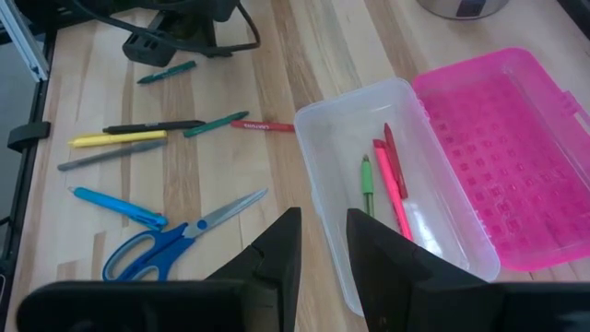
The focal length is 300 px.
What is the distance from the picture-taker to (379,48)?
0.393 meters

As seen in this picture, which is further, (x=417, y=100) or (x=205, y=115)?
(x=205, y=115)

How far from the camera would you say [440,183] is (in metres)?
0.299

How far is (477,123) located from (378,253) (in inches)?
12.63

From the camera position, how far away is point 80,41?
19.17 inches

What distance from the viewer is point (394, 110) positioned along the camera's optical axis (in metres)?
0.346

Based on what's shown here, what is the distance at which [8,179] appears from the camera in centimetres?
40.1

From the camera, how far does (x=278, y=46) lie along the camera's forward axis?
16.51 inches

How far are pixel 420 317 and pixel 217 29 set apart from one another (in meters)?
0.484

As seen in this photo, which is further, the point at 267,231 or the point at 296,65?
the point at 296,65

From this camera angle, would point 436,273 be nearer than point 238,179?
Yes

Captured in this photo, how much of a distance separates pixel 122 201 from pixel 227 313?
0.371 meters

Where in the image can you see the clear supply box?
[343,166]

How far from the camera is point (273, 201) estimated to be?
1.096ft

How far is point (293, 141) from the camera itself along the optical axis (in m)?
0.359

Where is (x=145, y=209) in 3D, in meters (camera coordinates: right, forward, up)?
(-0.173, 0.342, -0.047)

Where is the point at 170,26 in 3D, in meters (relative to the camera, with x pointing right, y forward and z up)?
(-0.143, 0.338, 0.162)

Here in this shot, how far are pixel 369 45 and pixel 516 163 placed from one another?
22.5 centimetres
